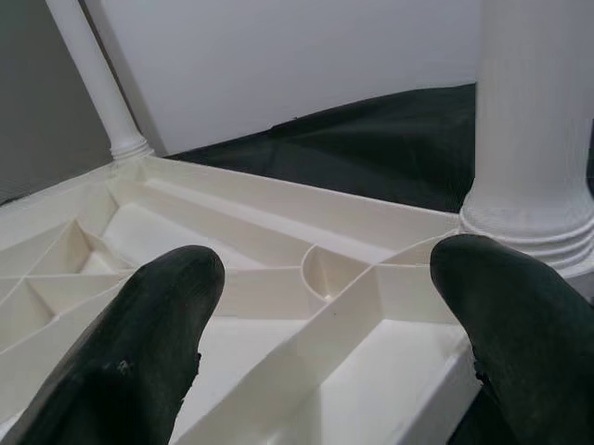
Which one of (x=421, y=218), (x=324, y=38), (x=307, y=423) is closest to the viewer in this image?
(x=307, y=423)

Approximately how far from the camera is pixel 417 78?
1.569 ft

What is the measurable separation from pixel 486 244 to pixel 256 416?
0.105 m

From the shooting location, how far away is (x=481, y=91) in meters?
0.148

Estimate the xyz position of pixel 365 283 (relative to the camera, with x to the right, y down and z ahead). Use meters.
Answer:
(0.031, 0.030, 0.172)

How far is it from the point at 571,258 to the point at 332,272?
0.104 meters

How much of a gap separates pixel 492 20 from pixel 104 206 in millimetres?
418

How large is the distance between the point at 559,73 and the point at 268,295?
0.157m

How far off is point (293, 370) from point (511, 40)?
0.147 m

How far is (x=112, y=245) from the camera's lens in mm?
347

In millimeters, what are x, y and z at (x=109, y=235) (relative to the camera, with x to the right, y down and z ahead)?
(-189, 17, 377)

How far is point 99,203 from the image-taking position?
1.406 ft

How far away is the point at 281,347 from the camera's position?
148 mm

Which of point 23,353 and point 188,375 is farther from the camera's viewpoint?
point 23,353

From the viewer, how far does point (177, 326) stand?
7.3cm

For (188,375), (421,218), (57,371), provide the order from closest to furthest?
(57,371)
(188,375)
(421,218)

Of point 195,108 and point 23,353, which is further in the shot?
point 195,108

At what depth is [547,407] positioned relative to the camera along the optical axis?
0.063 m

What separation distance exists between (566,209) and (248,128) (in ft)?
1.462

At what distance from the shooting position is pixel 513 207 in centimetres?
15.0

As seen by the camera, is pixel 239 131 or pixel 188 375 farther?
pixel 239 131

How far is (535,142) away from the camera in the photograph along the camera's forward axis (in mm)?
140

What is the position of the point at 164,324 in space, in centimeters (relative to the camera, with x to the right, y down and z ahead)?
(-2.4, 1.9, 6.8)
